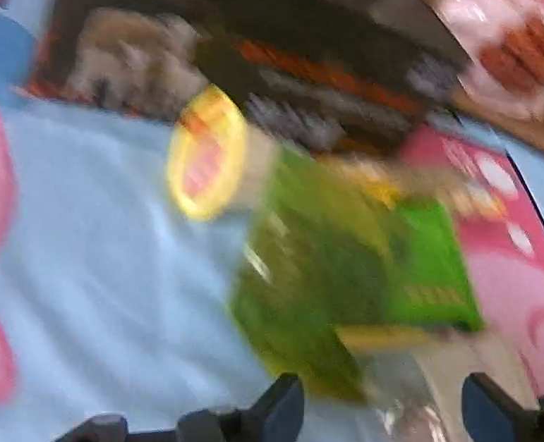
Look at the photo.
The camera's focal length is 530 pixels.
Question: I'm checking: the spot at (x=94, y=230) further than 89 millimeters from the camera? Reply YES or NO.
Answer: YES

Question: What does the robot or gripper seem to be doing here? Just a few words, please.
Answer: Picking up or sorting packaged items

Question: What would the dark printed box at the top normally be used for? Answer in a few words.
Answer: Holding packaged goods

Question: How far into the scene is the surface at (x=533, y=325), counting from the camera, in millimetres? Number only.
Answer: 272

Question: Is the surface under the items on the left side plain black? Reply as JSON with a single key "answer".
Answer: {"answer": "no"}

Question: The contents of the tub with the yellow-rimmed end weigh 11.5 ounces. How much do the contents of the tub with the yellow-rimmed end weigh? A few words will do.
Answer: 11.5 ounces

